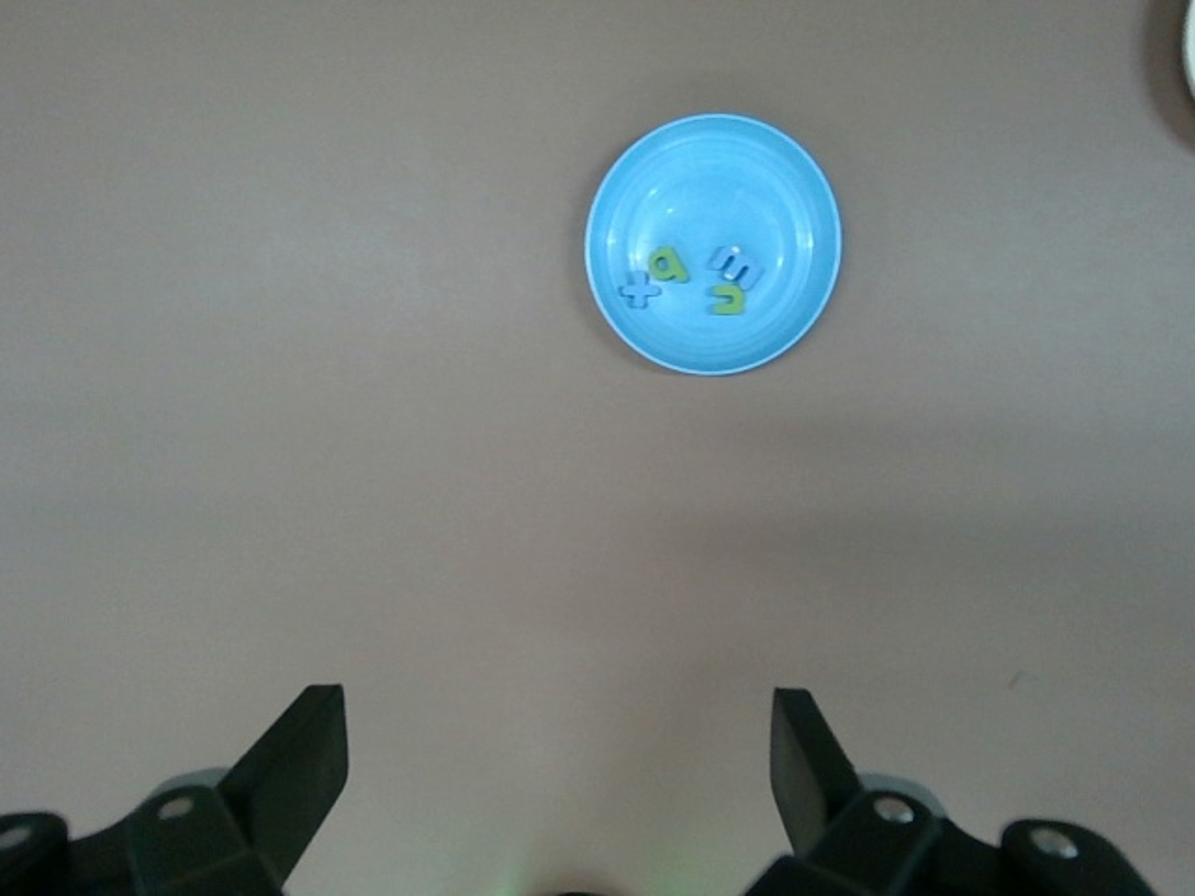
the plate, width
In centimeters, please. Return JSON.
=> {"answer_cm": 20.1}
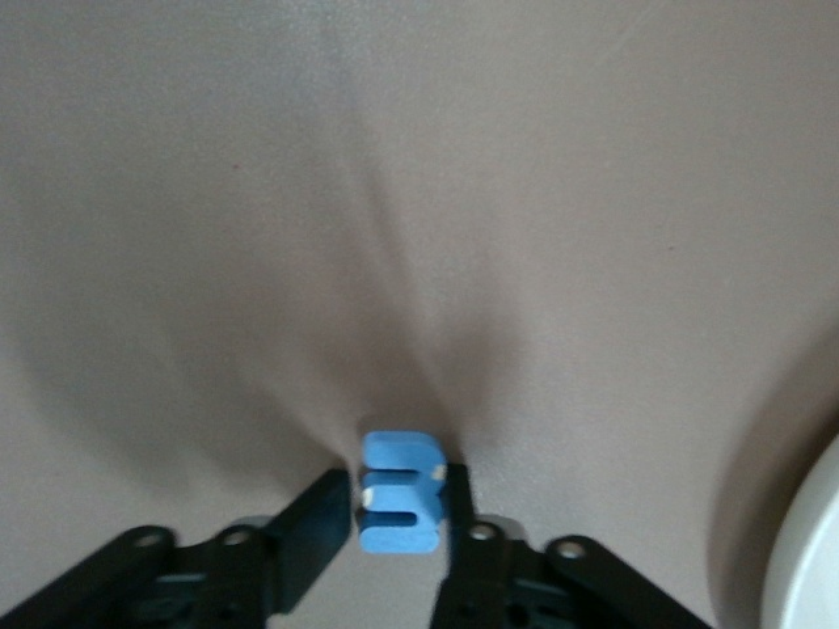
the blue letter, width
In centimeters, please. Return JSON.
=> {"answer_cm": 2.3}
